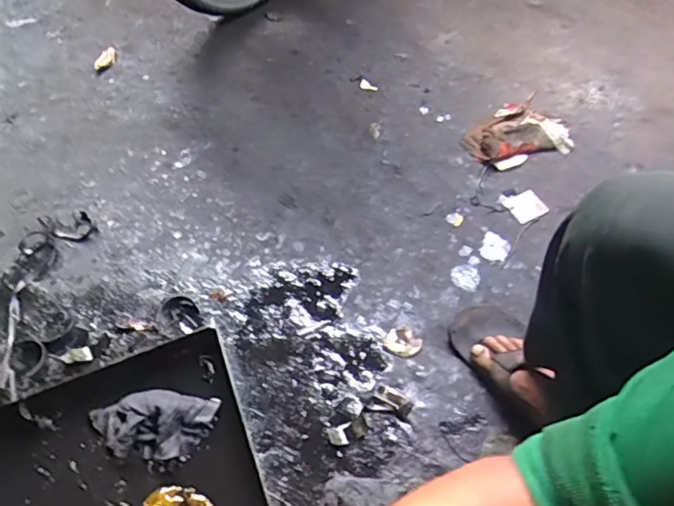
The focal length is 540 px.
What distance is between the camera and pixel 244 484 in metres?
0.738

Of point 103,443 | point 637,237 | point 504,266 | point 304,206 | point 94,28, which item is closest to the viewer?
point 637,237

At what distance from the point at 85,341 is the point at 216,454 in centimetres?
30.3

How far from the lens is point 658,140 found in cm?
108.8

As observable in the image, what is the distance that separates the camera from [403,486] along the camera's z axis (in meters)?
0.743

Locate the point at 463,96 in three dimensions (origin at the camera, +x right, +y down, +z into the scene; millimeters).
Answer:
(284, -351, 1216)

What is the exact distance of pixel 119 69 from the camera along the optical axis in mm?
1320

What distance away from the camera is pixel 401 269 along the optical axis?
37.41 inches

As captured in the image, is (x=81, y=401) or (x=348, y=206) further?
(x=348, y=206)

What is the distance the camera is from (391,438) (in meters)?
0.782

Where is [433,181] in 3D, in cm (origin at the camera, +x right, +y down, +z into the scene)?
(19.0, -14.2, 107.2)

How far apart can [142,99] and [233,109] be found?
22.6 centimetres

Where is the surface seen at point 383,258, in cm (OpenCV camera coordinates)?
(8.2, 0.9, 96.7)

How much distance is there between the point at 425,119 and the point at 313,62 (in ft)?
1.103

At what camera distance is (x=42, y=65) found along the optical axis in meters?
1.332

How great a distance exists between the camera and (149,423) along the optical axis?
0.765 meters

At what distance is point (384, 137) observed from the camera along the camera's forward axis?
1.133 m

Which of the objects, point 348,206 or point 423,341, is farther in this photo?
point 348,206

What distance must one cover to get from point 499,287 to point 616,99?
56.3 cm

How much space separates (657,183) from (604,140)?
808 millimetres

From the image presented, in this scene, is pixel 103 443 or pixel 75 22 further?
pixel 75 22

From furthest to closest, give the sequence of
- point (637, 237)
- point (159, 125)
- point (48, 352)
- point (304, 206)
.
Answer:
point (159, 125), point (304, 206), point (48, 352), point (637, 237)

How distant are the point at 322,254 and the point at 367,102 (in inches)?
16.68
